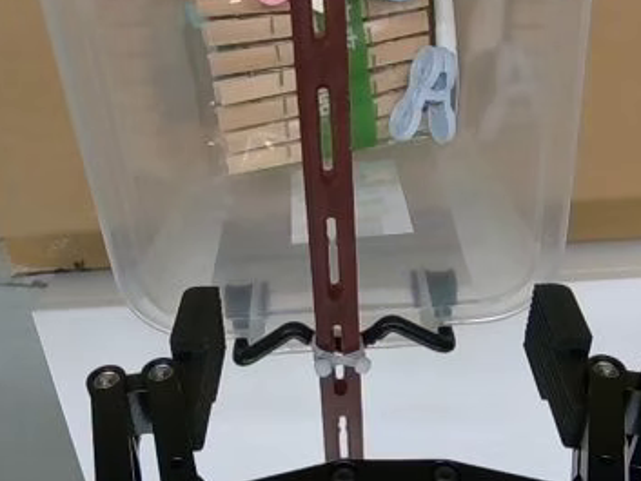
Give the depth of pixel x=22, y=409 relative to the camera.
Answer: Approximately 123.2cm
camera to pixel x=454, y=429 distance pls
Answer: Approximately 51.8cm
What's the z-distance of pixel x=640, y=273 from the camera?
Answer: Approximately 45.3cm
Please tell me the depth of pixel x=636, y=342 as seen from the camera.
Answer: Approximately 47.2cm
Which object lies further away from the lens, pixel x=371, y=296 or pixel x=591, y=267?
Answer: Pixel x=591, y=267
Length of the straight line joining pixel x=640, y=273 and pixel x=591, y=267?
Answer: Approximately 3.0cm
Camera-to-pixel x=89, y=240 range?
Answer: Approximately 47.8cm
